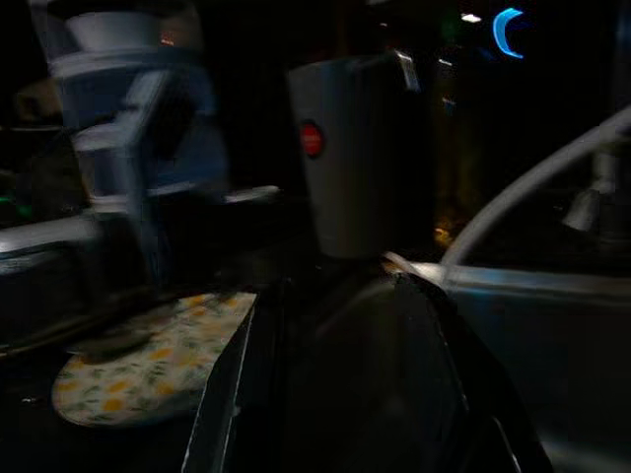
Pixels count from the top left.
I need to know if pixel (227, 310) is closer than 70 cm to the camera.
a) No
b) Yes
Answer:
b) Yes
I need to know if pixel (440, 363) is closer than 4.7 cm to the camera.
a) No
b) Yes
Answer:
a) No
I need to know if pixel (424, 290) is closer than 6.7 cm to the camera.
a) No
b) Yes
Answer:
a) No
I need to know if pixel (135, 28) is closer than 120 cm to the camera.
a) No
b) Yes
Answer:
b) Yes
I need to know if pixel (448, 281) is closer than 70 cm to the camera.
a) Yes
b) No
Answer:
a) Yes
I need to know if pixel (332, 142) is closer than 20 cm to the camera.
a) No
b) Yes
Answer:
a) No
